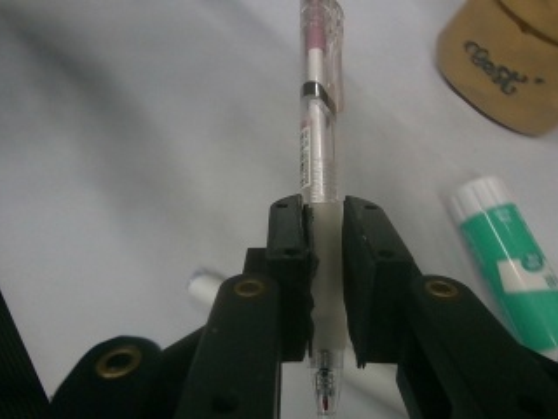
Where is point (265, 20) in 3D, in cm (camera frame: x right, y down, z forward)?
(-0.8, -12.1, 24.1)

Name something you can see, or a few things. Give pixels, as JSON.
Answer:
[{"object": "clear pen", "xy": [318, 130]}]

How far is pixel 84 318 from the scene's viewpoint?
18.2cm

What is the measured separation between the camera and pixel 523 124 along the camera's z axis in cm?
18.3

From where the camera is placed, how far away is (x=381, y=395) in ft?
0.482

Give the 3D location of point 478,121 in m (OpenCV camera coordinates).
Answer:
(0.106, -0.047, 0.198)

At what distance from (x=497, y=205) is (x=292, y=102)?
0.389 feet

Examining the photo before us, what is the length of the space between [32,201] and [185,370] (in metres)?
0.192

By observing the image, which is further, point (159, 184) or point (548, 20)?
point (159, 184)

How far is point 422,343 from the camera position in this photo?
61 mm

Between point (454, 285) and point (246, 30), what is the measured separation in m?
0.218

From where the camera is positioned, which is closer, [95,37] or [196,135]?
[196,135]

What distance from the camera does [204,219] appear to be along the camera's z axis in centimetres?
19.4

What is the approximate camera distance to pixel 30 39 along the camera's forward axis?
25.7 centimetres

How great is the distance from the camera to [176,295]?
0.593 feet

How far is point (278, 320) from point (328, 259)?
0.030 m

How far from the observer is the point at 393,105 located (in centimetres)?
20.7

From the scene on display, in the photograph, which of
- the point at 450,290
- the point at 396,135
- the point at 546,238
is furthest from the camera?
the point at 396,135
